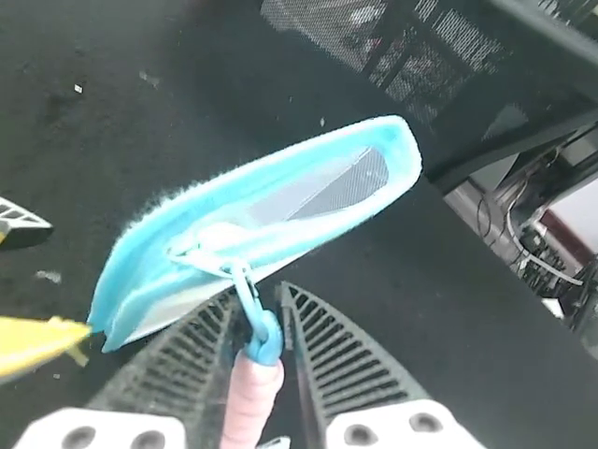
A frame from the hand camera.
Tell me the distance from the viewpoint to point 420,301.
Estimated at 15.4 inches.
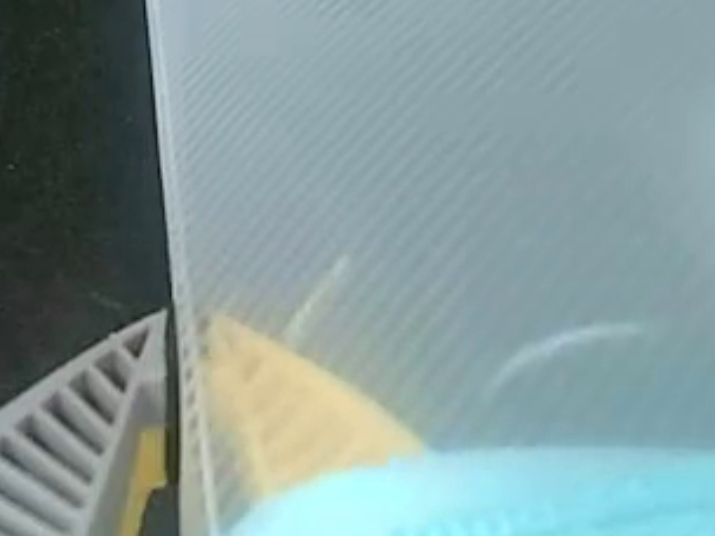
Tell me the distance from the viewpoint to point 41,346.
Estimated at 9.7 inches.
